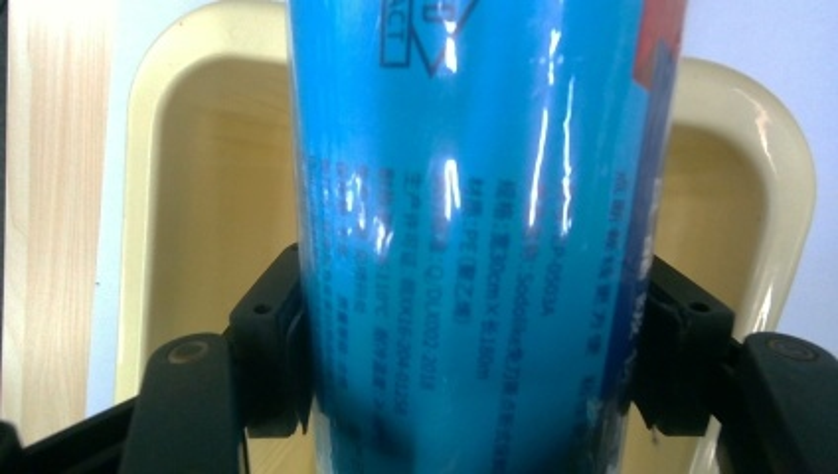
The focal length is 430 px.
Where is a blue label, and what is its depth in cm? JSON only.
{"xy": [479, 155], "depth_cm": 5.5}
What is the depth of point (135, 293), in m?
0.12
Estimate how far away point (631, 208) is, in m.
0.06
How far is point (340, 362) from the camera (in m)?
0.07
